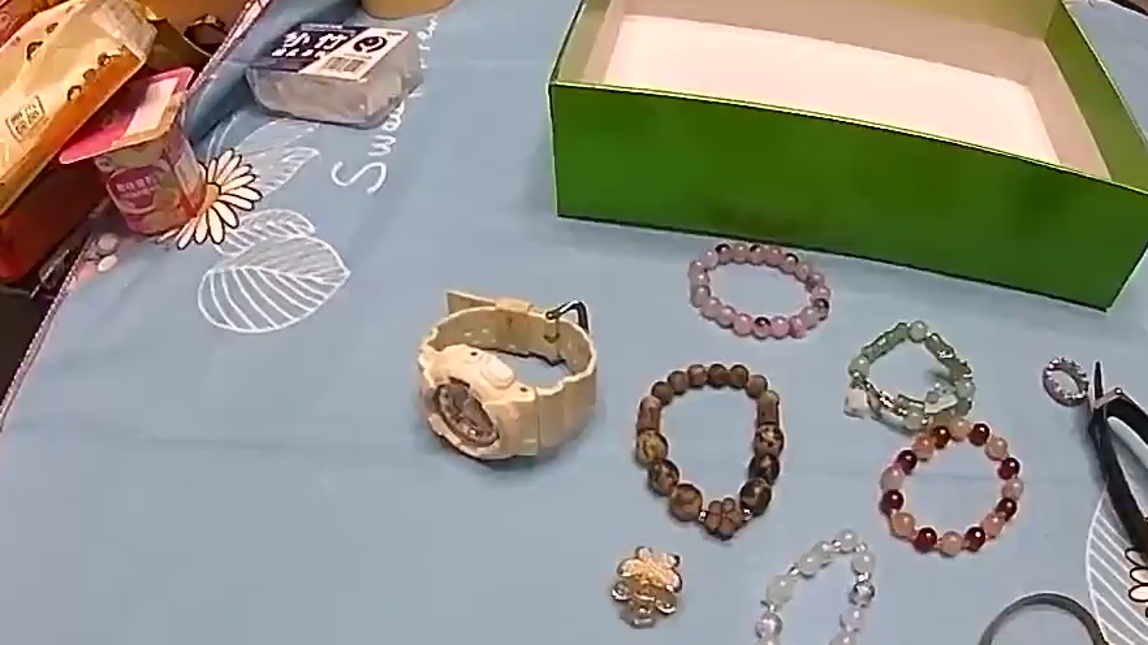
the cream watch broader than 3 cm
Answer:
yes
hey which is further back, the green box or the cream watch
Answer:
green box
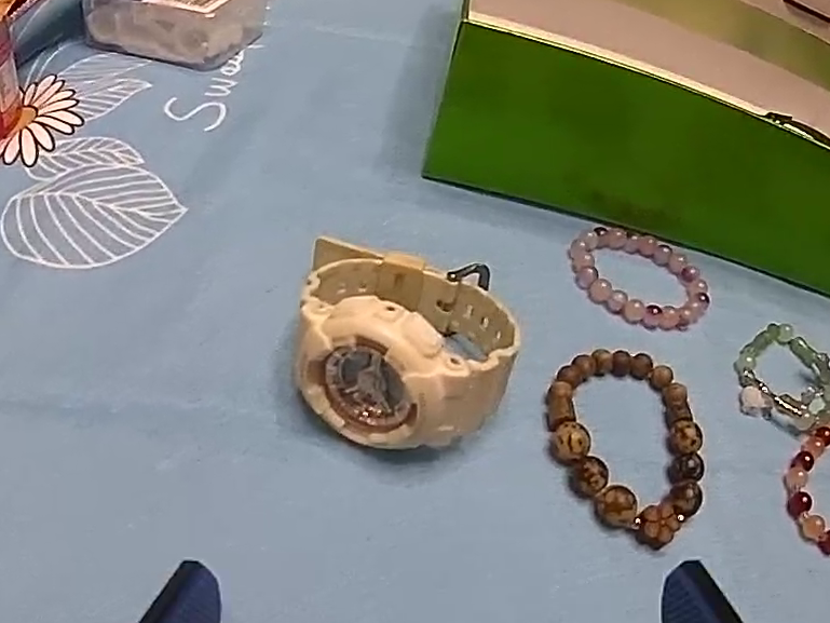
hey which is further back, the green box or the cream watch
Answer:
green box
